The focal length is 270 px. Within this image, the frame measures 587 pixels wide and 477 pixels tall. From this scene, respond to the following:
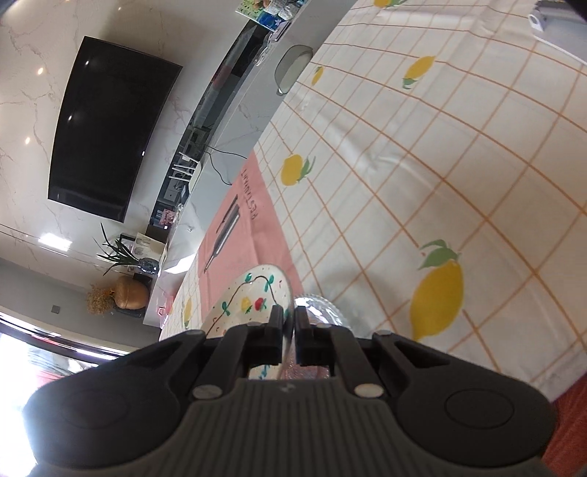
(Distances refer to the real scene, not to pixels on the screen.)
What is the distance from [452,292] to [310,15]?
60.51 inches

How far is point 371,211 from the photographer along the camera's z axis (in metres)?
0.233

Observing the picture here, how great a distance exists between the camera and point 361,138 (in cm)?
26.9

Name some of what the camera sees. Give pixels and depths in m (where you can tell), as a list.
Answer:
- painted plate (250,301)
- lemon-print checked cloth (422,176): 0.194 m
- clear glass plate (319,310)

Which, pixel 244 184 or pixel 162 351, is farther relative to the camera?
pixel 244 184

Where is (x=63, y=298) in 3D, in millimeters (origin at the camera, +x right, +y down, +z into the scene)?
(-2281, 521, 2060)

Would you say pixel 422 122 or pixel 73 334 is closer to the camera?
pixel 422 122

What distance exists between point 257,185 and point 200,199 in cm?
134.5

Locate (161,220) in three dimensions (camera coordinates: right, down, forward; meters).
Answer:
(-0.993, -0.213, 2.001)

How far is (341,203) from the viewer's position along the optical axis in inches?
10.65

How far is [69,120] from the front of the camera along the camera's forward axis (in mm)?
1172

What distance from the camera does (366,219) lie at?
0.773 feet

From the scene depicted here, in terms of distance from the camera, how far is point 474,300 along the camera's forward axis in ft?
0.450

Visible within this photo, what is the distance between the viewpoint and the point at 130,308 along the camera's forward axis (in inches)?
86.74

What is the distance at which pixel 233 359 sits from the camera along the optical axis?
7.1cm

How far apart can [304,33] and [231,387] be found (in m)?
1.582

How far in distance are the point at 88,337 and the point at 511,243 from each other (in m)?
2.956

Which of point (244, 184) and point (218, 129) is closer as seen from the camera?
point (244, 184)
